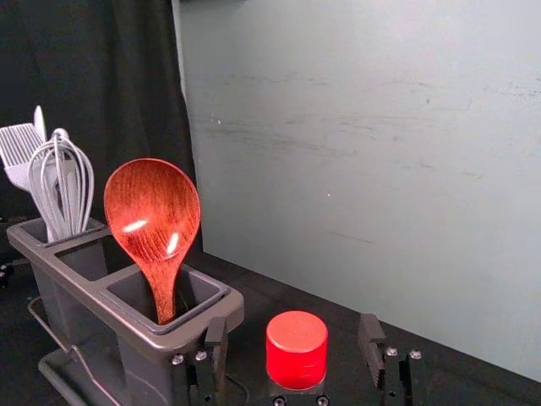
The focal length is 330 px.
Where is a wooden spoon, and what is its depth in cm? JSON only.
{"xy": [154, 211], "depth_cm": 22.6}
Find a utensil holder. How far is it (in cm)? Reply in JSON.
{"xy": [81, 282], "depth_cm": 20.9}
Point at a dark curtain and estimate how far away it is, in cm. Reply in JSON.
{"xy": [93, 68], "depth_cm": 77.2}
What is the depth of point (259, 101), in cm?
77.6
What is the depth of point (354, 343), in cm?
37.5
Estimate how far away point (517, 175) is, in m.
0.53
